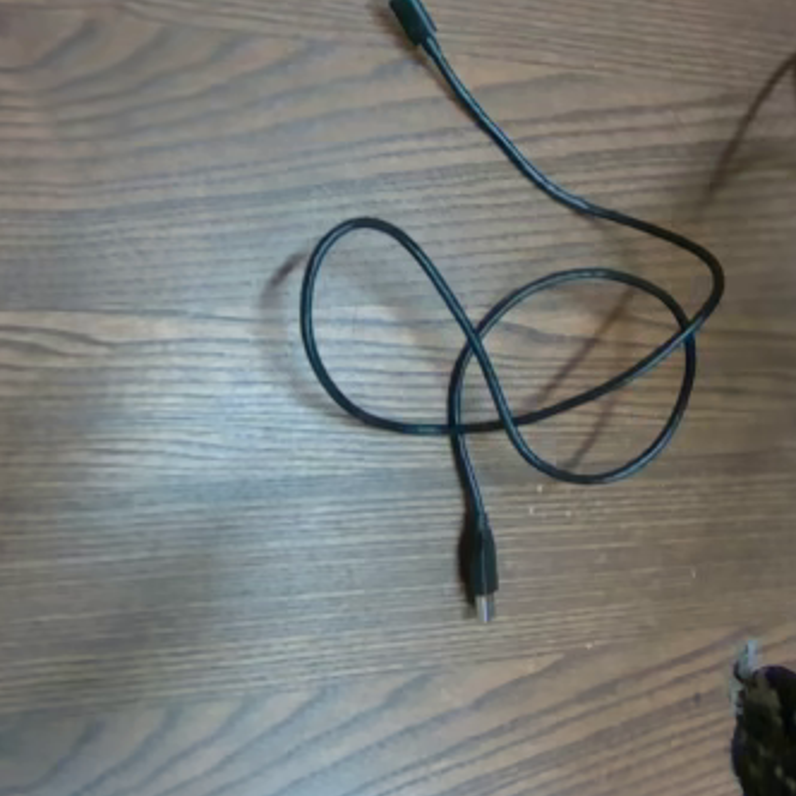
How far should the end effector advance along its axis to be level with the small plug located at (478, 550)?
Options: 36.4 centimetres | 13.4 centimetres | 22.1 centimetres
22.1 centimetres

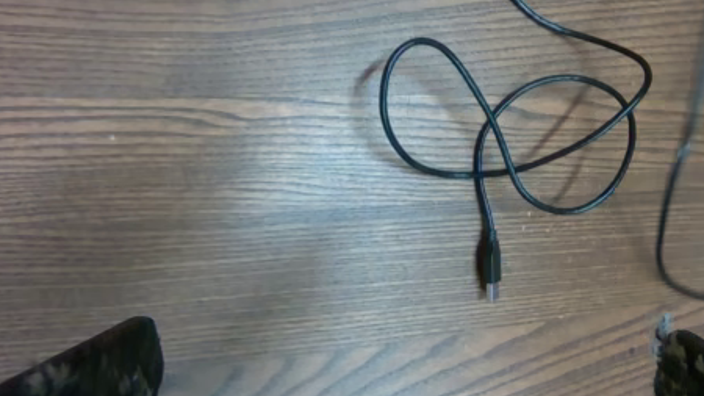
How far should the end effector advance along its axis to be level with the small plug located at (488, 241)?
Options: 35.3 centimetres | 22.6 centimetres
22.6 centimetres

